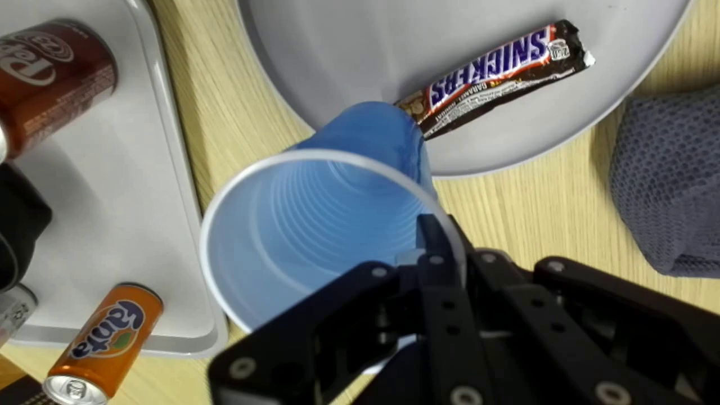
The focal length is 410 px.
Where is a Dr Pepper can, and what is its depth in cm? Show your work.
Location: (50, 84)
Edge pixels: (33, 26), (65, 124)
Span in the image = sqrt((65 - 33)**2 + (124 - 26)**2) = 103 px
Real span ~ 6.2 cm
Depth = focal length * real span / span in the image = 410 * 6.2 / 103 = 24.7 cm
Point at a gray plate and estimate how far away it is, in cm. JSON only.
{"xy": [338, 56], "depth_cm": 27.6}
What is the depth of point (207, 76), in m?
0.29
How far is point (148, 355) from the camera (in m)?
0.47
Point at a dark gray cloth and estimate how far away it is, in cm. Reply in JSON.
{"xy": [669, 185], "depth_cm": 25.8}
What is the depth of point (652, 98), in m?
0.25
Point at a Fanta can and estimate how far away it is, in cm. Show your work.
Location: (109, 338)
Edge pixels: (81, 330), (130, 367)
Span in the image = sqrt((130 - 81)**2 + (367 - 330)**2) = 61 px
Real span ~ 5.6 cm
Depth = focal length * real span / span in the image = 410 * 5.6 / 61 = 37.6 cm
